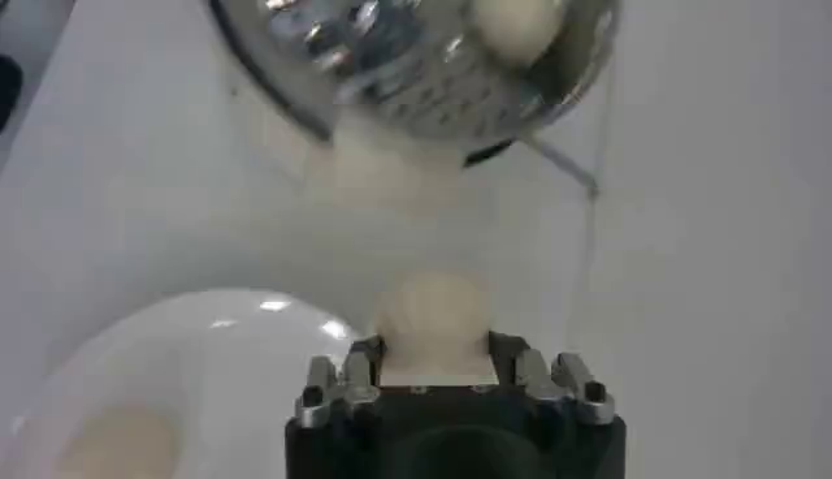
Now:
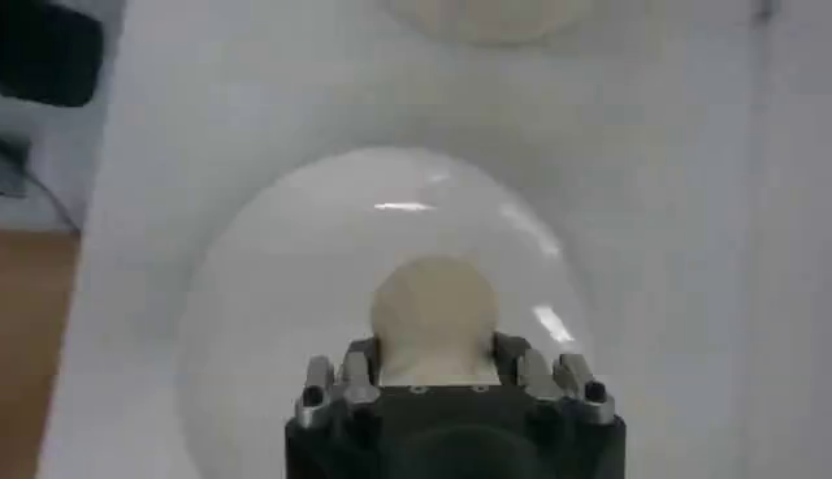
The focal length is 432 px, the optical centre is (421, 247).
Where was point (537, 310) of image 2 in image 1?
hidden
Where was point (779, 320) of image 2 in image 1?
hidden
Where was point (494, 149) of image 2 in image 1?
[345, 286]
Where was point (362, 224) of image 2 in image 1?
[209, 349]
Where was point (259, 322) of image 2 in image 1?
[91, 435]
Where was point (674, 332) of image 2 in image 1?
hidden
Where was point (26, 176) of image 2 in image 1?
out of view
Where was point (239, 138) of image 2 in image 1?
[105, 262]
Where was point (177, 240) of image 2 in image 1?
[21, 353]
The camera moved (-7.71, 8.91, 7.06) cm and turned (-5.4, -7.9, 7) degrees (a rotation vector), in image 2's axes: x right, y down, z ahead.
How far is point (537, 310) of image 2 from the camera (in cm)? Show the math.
In image 1: hidden, so can't triangulate
Depth by eye ~ 36.0 cm
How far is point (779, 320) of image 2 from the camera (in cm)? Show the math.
In image 1: hidden, so can't triangulate
Depth by eye ~ 40.6 cm
